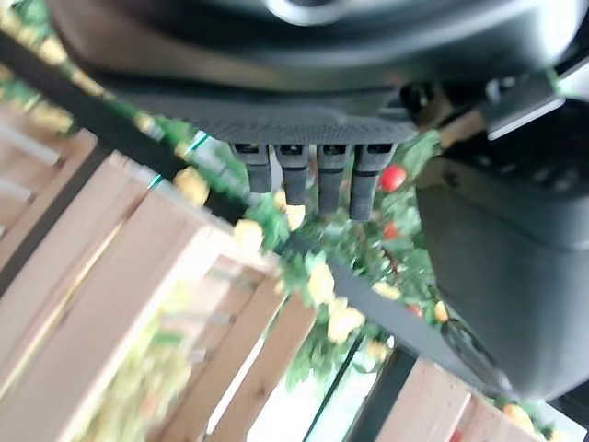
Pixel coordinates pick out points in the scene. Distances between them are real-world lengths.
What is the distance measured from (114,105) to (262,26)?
0.230 m

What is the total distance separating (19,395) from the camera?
0.183 metres

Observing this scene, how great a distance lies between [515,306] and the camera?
0.076 metres

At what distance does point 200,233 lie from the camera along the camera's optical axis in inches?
7.36

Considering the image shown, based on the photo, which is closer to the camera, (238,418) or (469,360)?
(469,360)

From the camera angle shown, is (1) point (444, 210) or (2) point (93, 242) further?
(2) point (93, 242)

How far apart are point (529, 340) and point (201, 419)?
615 millimetres

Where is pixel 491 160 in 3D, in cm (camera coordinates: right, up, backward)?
(3.9, 1.5, -6.0)

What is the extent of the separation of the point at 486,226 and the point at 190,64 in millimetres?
72

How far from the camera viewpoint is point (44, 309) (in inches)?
7.96

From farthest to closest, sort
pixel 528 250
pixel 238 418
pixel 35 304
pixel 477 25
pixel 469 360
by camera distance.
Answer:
pixel 238 418 → pixel 35 304 → pixel 469 360 → pixel 528 250 → pixel 477 25

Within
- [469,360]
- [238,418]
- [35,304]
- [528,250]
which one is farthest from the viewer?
[238,418]

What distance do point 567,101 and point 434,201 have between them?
0.114 feet

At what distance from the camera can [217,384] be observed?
543 millimetres

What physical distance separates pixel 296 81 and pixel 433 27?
0.023 metres

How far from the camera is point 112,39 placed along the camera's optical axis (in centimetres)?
4.5

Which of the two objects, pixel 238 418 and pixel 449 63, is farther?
pixel 238 418

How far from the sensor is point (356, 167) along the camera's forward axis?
0.144 m

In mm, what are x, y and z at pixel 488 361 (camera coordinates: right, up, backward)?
(67, -48, -104)

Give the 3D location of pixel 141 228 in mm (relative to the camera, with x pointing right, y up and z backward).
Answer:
(-120, 2, -200)

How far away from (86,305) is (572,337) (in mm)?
253

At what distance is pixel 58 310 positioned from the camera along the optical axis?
0.648ft

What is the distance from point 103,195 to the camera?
22.6 cm
